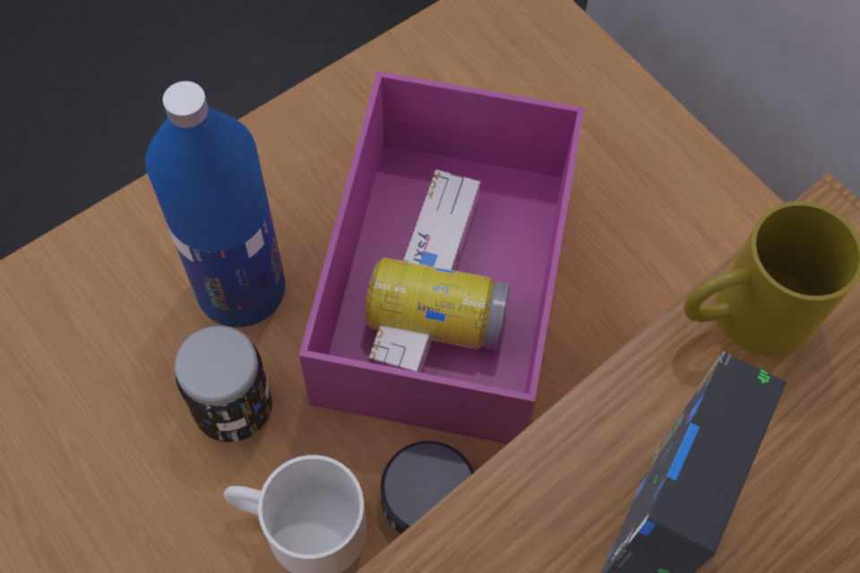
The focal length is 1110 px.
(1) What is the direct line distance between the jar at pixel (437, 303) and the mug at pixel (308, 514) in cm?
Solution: 22.0cm
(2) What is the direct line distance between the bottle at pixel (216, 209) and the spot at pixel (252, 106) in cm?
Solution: 120.5cm
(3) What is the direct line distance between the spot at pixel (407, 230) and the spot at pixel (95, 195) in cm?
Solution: 100.7cm
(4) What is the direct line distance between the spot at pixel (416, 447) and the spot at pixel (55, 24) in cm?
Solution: 147.2cm
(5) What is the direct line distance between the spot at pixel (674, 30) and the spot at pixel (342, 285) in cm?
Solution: 60.4cm
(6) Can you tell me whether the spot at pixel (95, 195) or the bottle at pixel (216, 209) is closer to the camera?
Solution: The bottle at pixel (216, 209)
